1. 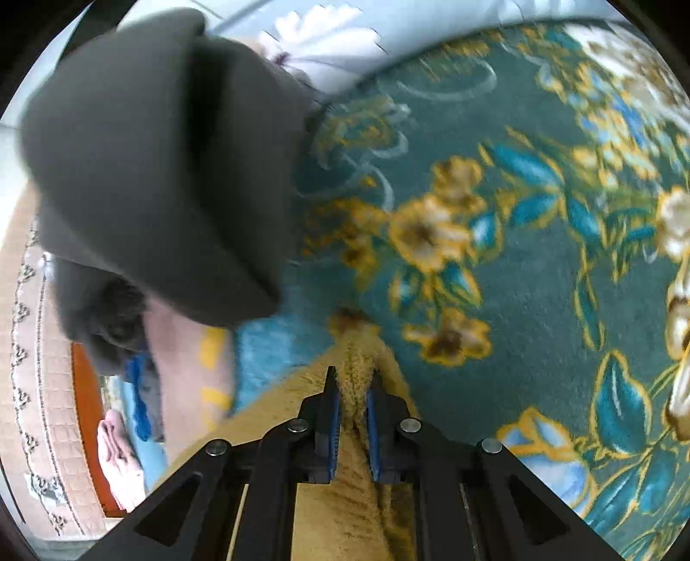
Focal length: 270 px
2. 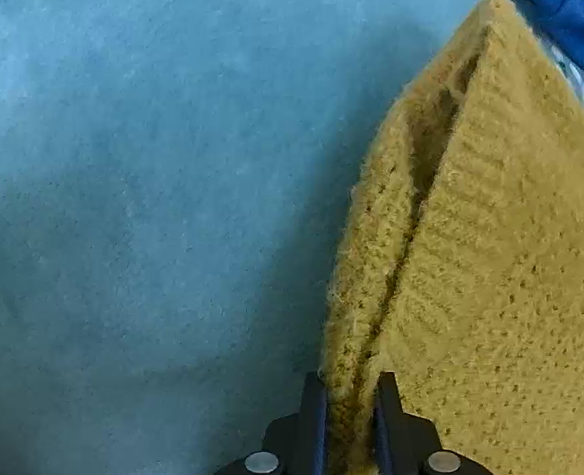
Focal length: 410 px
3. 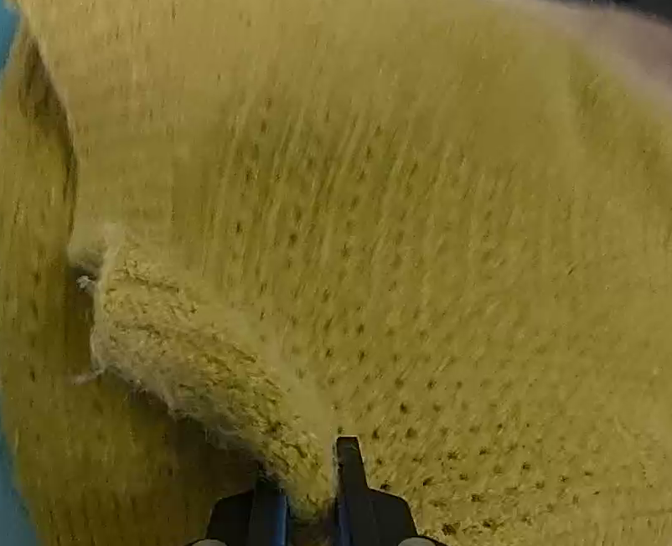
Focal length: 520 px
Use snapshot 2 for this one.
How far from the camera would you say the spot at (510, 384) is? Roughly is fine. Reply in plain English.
The scene depth at the spot at (510, 384) is 12 cm.
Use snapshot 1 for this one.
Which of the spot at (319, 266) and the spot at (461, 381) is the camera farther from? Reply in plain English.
From the camera's viewpoint, the farther of the spot at (319, 266) and the spot at (461, 381) is the spot at (319, 266).
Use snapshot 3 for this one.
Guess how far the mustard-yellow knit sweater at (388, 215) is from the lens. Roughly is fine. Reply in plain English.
The distance from the camera to the mustard-yellow knit sweater at (388, 215) comes out to 15 cm.
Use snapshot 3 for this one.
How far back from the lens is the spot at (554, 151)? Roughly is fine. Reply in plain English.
By my estimate, the spot at (554, 151) is 18 cm from the camera.
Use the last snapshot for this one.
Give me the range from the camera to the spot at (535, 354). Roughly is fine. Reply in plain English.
The spot at (535, 354) sits 16 cm from the camera.
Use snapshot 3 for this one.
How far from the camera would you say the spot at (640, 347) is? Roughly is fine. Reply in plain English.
In camera coordinates, the spot at (640, 347) has a depth of 18 cm.
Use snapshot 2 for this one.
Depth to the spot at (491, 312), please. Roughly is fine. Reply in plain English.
From the lens, the spot at (491, 312) is about 12 cm away.
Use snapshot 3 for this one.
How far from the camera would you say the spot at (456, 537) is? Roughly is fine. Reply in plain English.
The camera is separated from the spot at (456, 537) by 13 cm.
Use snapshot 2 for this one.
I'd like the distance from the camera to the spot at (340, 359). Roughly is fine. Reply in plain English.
The range from the camera to the spot at (340, 359) is 10 cm.
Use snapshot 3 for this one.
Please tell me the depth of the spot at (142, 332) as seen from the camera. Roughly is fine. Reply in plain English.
The scene depth at the spot at (142, 332) is 11 cm.
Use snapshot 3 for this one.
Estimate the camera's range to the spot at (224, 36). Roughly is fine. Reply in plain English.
The estimated depth of the spot at (224, 36) from the camera is 15 cm.
